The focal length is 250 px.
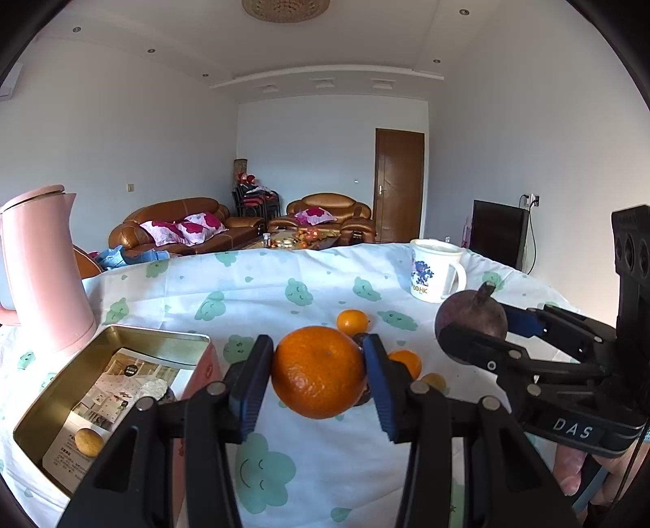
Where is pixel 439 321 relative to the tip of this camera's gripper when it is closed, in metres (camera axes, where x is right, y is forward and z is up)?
(0.076, 0.010, 0.008)

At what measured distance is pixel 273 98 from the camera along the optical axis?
12.268 ft

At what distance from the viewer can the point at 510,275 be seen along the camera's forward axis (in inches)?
15.33

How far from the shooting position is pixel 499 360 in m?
0.09

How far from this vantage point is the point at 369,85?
310.6 cm

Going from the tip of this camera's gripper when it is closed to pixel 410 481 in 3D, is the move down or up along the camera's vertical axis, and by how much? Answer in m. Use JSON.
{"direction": "down", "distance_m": 0.016}

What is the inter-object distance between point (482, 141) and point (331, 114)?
287.4cm

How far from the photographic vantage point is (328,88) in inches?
131.93

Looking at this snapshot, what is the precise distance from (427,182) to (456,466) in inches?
177.50

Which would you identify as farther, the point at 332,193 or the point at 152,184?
the point at 332,193

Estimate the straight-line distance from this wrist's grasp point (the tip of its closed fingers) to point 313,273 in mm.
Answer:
316

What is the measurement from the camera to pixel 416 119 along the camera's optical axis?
11.468 ft

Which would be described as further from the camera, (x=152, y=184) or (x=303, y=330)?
(x=152, y=184)

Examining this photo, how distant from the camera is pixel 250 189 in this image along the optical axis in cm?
393.6

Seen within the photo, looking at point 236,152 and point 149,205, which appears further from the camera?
point 236,152

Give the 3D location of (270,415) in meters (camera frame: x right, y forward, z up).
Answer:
(-0.040, 0.186, -0.117)

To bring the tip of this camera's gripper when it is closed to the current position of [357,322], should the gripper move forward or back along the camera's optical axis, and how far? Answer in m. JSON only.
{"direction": "forward", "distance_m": 0.167}

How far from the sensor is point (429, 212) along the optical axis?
381.3cm

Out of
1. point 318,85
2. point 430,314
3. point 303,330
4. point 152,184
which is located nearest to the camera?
point 303,330

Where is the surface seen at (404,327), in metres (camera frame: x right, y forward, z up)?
(0.119, 0.323, -0.068)

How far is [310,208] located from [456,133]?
2.37 meters

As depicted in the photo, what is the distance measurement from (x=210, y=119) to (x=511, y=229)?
14.037 feet

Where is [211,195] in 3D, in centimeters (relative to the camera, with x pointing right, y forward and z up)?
(-174.9, 364.1, 134.6)

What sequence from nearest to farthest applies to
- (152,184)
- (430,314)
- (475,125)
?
(430,314) → (475,125) → (152,184)

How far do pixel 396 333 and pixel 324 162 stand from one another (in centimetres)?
426.2

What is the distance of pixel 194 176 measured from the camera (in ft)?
10.36

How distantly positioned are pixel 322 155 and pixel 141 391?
444.7cm
